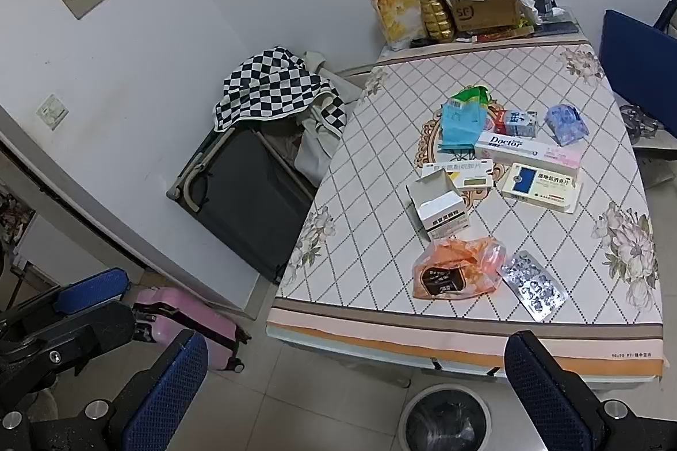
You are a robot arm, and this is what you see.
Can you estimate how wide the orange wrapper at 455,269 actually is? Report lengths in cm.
8.8 centimeters
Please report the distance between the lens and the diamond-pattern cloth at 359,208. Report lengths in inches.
27.7 inches
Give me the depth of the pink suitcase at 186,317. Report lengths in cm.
120.7 centimeters
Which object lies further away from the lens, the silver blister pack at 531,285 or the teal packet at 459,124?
the teal packet
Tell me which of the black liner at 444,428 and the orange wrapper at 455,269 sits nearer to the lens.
the orange wrapper
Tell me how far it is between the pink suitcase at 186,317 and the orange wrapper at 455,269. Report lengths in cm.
108.8 centimeters
